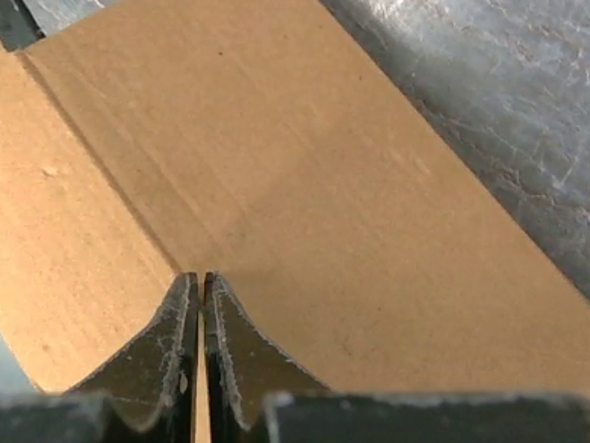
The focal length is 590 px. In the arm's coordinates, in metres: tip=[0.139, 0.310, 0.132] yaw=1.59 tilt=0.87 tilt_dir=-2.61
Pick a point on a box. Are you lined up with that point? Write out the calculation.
Box: pixel (204, 126)
Going straight down, the gripper lands at: (341, 222)
Error right in the picture ≈ -0.012 m
Error up in the picture ≈ 0.041 m
Picture right, in the arm's axes = (cos(yaw), sin(yaw)) = (cos(1.59), sin(1.59)) = (-0.019, 1.000)
Picture up, in the arm's axes = (-sin(yaw), cos(yaw)) = (-1.000, -0.019)
Move = error right · picture right + error up · picture up = -0.012 · (-0.019, 1.000) + 0.041 · (-1.000, -0.019) = (-0.041, -0.013) m
New position = tip + move = (0.139, 0.310) + (-0.041, -0.013) = (0.098, 0.297) m
Distance to move = √((-0.041)² + (-0.013)²) = 0.043 m
Lined up (within 0.02 m)? 0.043 ≥ 0.02, so no
